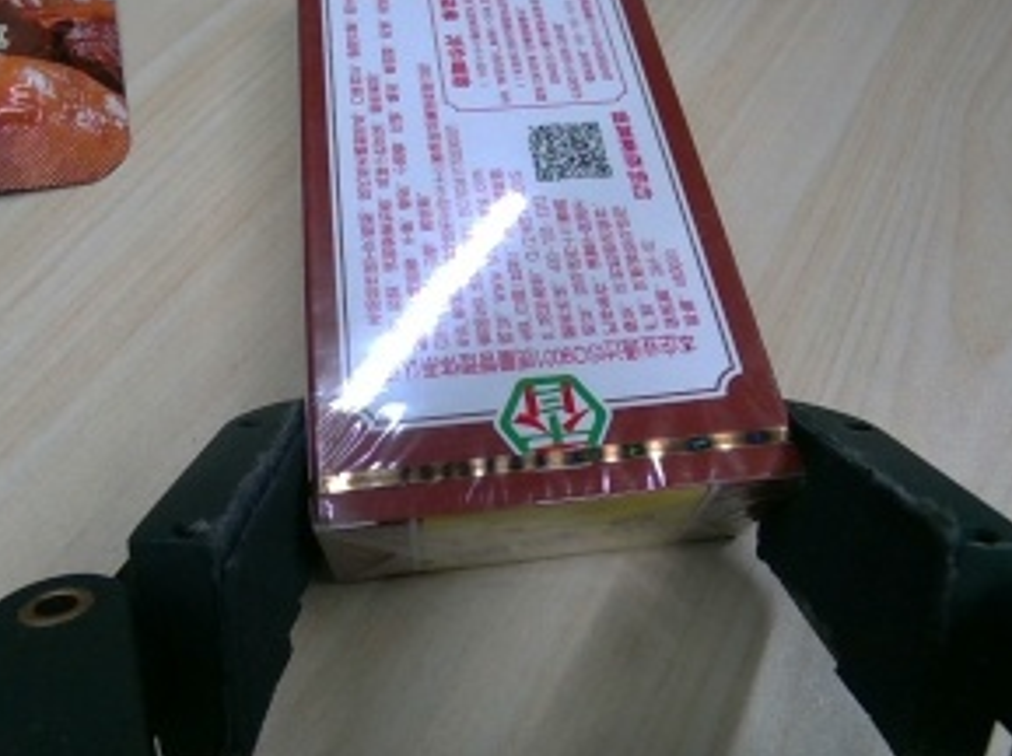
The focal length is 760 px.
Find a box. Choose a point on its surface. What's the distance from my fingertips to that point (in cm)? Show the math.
Where the fingertips would meet: at (541, 456), depth ≈ 11.4 cm
Box: at (544, 407), depth ≈ 9.5 cm
Ahead = object depth - fingertip depth = 9.5 - 11.4 = -1.9 cm
Right of the fingertips ≈ -0.1 cm
Down from the fingertips ≈ -0.7 cm
Straight-line distance = sqrt(ahead^2 + right^2 + down^2) = sqrt((-1.9)^2 + (-0.1)^2 + (-0.7)^2) = 2.0 cm
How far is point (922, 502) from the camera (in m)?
0.069
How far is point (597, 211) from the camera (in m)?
0.108
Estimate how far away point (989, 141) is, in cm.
15.1
